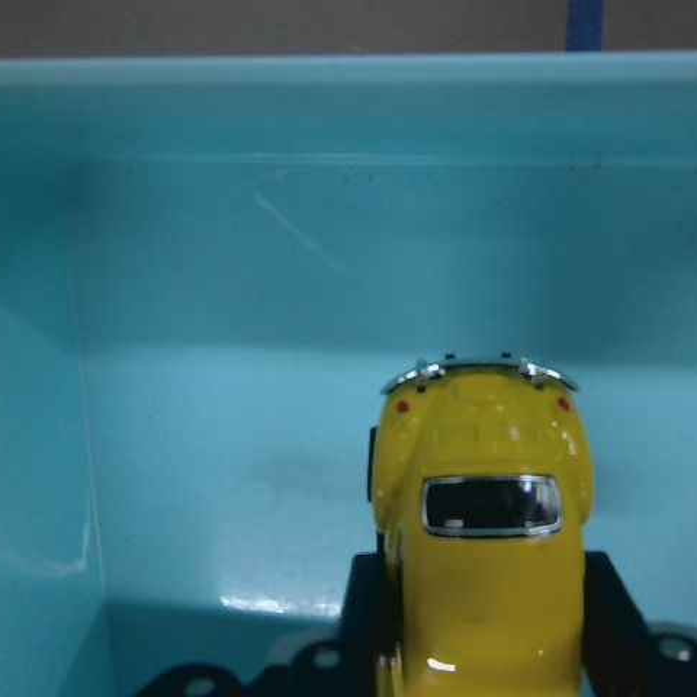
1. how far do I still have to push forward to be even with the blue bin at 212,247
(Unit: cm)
6.5
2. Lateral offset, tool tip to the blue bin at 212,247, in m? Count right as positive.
-0.082
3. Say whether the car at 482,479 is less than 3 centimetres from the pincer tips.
no
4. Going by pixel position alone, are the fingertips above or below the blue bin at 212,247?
below
